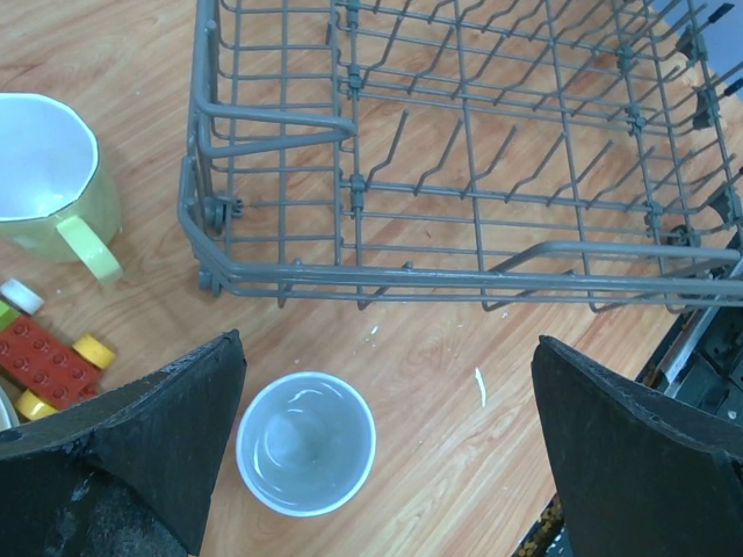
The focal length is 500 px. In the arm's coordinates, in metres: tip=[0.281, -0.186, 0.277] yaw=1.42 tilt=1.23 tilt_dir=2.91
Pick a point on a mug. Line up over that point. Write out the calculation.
Mug: at (15, 173)
Spot straight below the gripper: (315, 402)
Gap right in the picture ≈ -0.207 m
Gap up in the picture ≈ 0.139 m
Picture right, in the arm's axes = (cos(yaw), sin(yaw)) = (cos(1.42), sin(1.42)) = (0.150, 0.989)
Picture up, in the arm's axes = (-sin(yaw), cos(yaw)) = (-0.989, 0.150)
Move = gap right × picture right + gap up × picture up = -0.207 × (0.150, 0.989) + 0.139 × (-0.989, 0.150) = (-0.169, -0.184) m
Goal = tip + move = (0.281, -0.186) + (-0.169, -0.184) = (0.112, -0.370) m
Length of the move = √((-0.169)² + (-0.184)²) = 0.250 m
Lined up before the move (within 0.02 m)? 0.250 ≥ 0.02, so no
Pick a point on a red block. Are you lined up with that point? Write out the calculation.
Red block: at (29, 353)
Spot straight below the gripper: (315, 402)
Gap right in the picture ≈ -0.187 m
Gap up in the picture ≈ 0.027 m
Picture right, in the arm's axes = (cos(yaw), sin(yaw)) = (cos(1.42), sin(1.42)) = (0.150, 0.989)
Picture up, in the arm's axes = (-sin(yaw), cos(yaw)) = (-0.989, 0.150)
Move = gap right × picture right + gap up × picture up = -0.187 × (0.150, 0.989) + 0.027 × (-0.989, 0.150) = (-0.055, -0.181) m
Goal = tip + move = (0.281, -0.186) + (-0.055, -0.181) = (0.226, -0.367) m
Length of the move = √((-0.055)² + (-0.181)²) = 0.189 m
Lined up (within 0.02 m)? 0.189 ≥ 0.02, so no
